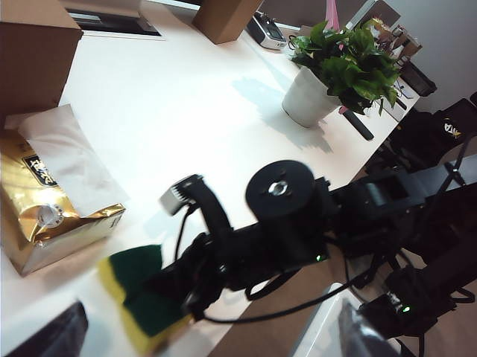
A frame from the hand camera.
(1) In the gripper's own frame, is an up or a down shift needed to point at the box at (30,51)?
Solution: In the gripper's own frame, pointing straight at the box at (30,51) requires the gripper to move up.
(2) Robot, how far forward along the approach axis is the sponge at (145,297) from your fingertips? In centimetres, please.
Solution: 18.8 cm forward.
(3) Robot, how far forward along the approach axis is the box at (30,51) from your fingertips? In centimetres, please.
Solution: 25.4 cm forward.
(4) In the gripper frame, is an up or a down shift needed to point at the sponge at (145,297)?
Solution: In the gripper's frame, pointing straight at the sponge at (145,297) requires the gripper to move down.
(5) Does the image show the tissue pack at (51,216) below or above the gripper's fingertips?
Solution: In the image, the tissue pack at (51,216) is above the gripper's fingertips.
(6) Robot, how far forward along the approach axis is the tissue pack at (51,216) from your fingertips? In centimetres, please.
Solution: 18.7 cm forward.
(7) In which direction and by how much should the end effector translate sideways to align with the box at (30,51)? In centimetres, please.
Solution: Looks like 18.4 cm left.
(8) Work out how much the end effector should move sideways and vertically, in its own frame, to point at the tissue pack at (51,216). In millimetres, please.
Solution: It's 167 mm left and 99 mm down in the gripper's frame.
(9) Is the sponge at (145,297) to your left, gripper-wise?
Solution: Yep.
